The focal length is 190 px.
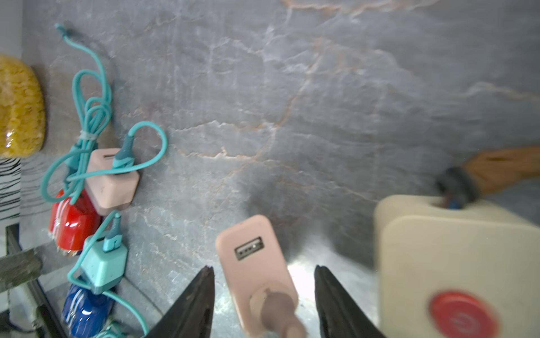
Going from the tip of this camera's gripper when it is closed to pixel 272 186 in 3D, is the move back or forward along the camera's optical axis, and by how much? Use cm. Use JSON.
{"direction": "forward", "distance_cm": 2.6}

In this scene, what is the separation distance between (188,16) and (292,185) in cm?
13.7

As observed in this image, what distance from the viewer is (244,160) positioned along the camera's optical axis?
0.129 meters

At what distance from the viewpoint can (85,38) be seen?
20.7 centimetres

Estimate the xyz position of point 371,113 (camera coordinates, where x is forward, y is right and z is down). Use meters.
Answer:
(0.093, 0.053, -0.025)

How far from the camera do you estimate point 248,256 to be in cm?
9.2

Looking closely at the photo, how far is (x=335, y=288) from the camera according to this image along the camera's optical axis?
0.250ft

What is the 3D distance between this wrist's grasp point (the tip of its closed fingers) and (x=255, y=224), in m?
0.025

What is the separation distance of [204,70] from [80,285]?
24.5 cm

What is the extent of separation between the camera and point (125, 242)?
0.689 ft

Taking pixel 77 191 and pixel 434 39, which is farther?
pixel 77 191

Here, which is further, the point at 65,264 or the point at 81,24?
the point at 65,264

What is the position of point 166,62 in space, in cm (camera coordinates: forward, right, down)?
(15.4, -7.9, -8.0)

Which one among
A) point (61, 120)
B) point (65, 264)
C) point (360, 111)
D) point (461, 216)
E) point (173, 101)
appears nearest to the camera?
point (461, 216)

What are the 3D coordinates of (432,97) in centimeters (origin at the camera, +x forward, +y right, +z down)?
(8.2, 7.3, -2.8)

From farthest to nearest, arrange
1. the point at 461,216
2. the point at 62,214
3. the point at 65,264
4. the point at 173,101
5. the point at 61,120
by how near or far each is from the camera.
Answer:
the point at 65,264 > the point at 61,120 > the point at 62,214 > the point at 173,101 > the point at 461,216

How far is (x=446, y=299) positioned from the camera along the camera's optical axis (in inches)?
2.49

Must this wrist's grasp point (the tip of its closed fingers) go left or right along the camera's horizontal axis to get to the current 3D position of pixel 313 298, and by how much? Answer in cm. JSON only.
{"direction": "right", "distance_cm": 3.0}

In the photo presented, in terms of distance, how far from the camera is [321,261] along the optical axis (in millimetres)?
111

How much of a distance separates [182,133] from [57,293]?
422mm

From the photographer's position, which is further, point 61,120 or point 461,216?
point 61,120

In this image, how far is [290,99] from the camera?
0.110 m

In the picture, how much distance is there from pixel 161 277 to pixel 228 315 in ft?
0.270

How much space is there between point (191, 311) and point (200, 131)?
0.358ft

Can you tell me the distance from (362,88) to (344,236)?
7.3cm

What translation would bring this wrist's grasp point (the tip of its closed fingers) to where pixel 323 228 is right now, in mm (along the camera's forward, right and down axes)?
(14, 34, -18)

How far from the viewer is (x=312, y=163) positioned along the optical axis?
4.26 inches
